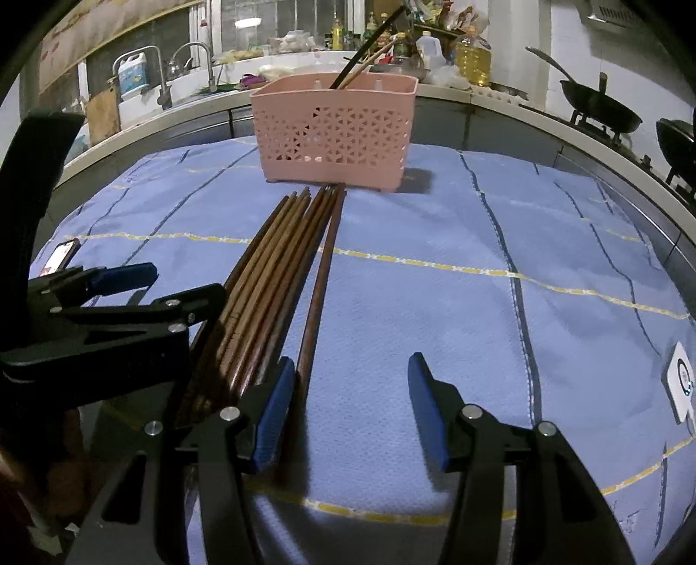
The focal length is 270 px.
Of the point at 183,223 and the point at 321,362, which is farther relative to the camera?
the point at 183,223

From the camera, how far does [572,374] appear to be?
4.64 inches

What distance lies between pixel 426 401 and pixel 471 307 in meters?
0.094

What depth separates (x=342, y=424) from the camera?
11.5cm

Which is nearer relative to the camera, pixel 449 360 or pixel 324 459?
pixel 324 459

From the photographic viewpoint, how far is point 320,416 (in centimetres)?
11.8

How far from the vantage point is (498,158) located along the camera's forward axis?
0.374 m

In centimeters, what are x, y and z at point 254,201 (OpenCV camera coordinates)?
(-9.4, -9.4, 24.0)

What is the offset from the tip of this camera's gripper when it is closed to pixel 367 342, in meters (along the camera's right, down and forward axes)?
(0.008, -0.012, 0.014)

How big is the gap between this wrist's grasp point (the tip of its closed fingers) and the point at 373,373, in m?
0.011

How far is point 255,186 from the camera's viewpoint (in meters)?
0.264

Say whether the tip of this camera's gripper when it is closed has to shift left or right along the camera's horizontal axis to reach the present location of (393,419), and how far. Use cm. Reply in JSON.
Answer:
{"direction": "right", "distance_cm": 1.9}

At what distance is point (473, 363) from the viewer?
13.1 centimetres

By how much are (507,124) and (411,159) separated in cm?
53.6

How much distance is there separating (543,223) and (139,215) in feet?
1.528

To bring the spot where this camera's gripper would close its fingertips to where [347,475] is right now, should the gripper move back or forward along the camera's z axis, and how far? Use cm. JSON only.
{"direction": "back", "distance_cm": 2.9}

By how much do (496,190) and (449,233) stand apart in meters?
0.146

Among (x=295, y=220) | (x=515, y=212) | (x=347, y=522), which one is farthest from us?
(x=515, y=212)

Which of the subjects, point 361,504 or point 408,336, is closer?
point 361,504

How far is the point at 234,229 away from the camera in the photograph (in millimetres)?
210

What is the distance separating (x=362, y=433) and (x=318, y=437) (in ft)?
0.067

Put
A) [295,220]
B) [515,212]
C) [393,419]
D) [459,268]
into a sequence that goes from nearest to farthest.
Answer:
1. [393,419]
2. [459,268]
3. [295,220]
4. [515,212]

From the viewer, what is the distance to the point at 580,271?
17.6 cm

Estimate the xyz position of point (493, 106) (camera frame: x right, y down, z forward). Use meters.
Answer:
(0.435, -0.579, 0.569)

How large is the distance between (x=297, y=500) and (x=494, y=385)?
0.113m

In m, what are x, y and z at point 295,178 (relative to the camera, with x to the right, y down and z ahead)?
(-0.059, -0.127, 0.262)

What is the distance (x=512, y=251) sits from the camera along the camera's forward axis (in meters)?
0.189
